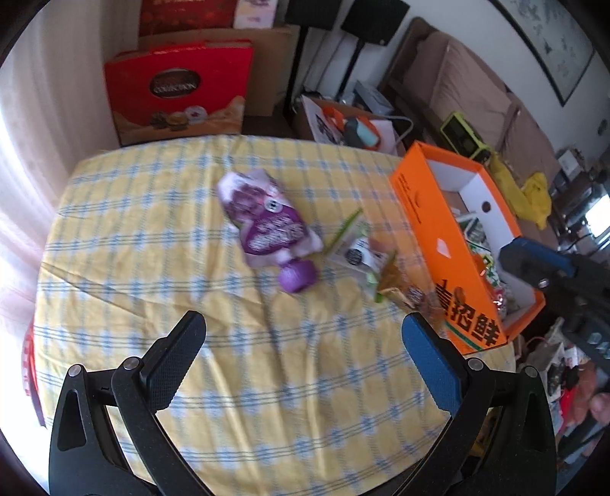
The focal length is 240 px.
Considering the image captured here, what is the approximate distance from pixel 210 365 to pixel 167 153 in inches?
9.12

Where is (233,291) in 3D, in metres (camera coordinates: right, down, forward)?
(-0.056, 0.036, 0.182)

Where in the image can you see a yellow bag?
(534, 195)

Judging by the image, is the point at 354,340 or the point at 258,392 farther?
the point at 354,340

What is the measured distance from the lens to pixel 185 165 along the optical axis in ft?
0.74

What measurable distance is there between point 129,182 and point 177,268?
0.13m

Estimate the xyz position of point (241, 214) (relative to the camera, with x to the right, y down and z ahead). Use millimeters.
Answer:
(-52, -27, 194)

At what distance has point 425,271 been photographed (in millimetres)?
246

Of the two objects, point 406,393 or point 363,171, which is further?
point 363,171

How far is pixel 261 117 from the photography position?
0.59 m

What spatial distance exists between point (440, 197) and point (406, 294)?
0.11m

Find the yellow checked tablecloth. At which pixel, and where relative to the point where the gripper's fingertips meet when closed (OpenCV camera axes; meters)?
[229,382], offset (-0.054, 0.064, 0.015)

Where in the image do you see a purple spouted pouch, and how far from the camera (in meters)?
(263,218), 0.200 meters

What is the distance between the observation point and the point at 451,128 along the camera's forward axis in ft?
1.60

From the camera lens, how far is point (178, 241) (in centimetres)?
18.9

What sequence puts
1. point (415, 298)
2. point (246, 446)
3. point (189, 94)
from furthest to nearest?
1. point (189, 94)
2. point (415, 298)
3. point (246, 446)

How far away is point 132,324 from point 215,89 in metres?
0.47

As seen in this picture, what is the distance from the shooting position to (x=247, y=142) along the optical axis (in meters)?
0.26

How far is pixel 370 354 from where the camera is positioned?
0.18 meters

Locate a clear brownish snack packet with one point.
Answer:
[397,282]

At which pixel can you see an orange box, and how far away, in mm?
[431,237], 236 mm

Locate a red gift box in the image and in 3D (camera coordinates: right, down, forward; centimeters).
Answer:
(179,92), at (-26.2, -32.7, 37.0)

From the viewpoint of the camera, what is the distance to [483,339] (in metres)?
0.17
